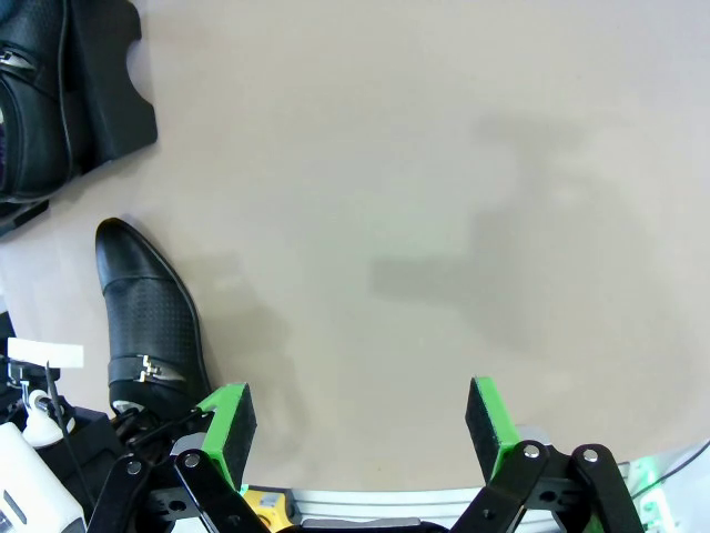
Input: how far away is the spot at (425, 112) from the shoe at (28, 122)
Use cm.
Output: roughly 30.3 centimeters
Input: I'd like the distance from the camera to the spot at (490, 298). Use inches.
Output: roughly 11.6 inches
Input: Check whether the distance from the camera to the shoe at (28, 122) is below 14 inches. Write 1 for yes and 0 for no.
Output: 1
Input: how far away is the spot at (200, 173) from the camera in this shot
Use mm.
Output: roughly 337 millimeters
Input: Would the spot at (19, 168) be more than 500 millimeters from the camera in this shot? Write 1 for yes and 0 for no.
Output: 0
